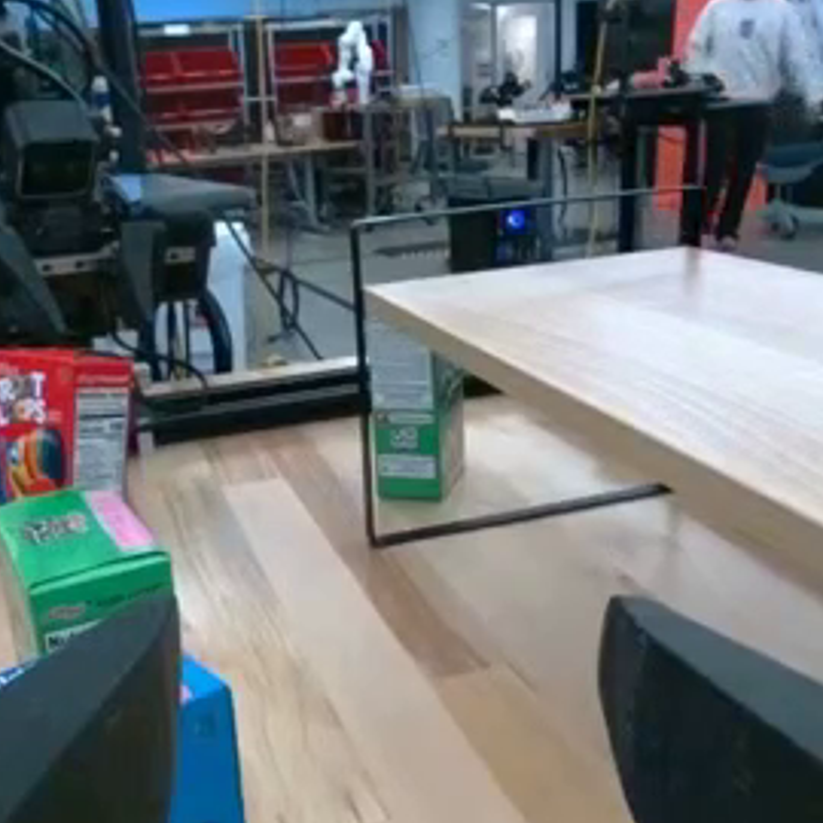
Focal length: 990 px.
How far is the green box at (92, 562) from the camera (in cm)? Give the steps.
True size: about 4.6 cm
Endpoints: (8, 583), (159, 546)
Size in pixels = sqrt((159 - 8)^2 + (583 - 546)^2) = 155 px
Distance from the camera = focal length * true size / size in pixels = 990 * 4.6 / 155 = 29.4 cm
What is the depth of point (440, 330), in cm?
40.8
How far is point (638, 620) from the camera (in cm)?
9.7
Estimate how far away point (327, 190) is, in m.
3.983
